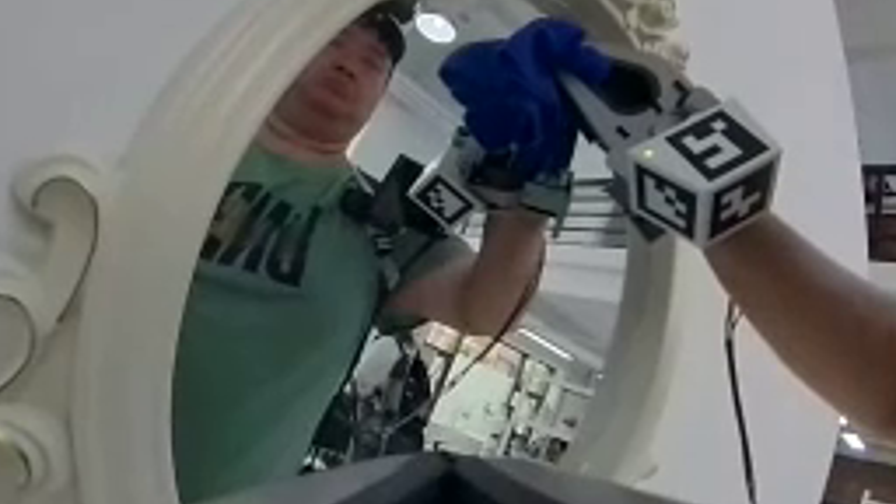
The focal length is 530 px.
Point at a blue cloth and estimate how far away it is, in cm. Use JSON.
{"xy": [505, 82], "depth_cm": 41.3}
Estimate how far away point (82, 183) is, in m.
0.218
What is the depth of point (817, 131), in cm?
109.5
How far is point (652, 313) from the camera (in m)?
0.552
